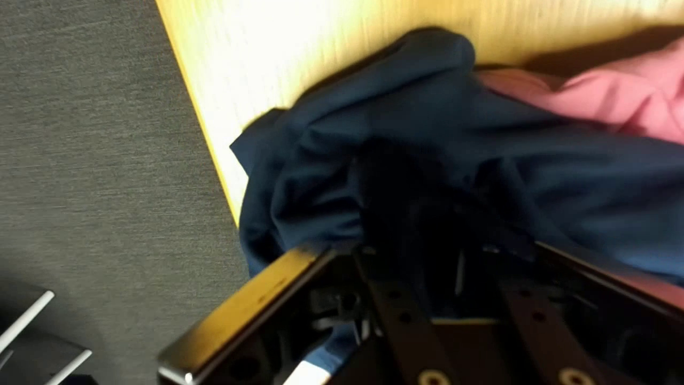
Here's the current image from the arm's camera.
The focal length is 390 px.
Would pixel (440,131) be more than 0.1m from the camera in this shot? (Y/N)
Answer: Y
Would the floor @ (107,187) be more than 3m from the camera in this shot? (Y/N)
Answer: N
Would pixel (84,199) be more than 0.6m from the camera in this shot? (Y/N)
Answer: Y
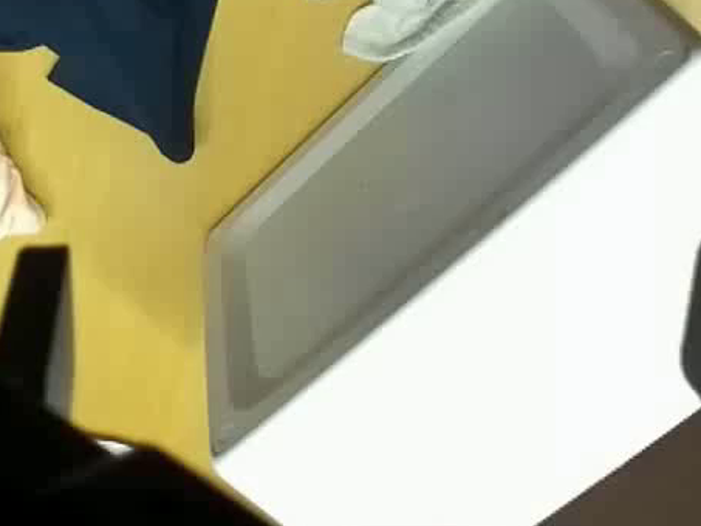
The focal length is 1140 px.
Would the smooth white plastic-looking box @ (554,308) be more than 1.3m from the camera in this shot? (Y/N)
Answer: N
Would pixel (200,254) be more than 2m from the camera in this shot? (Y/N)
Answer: N
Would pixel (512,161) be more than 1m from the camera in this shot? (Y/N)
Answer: N
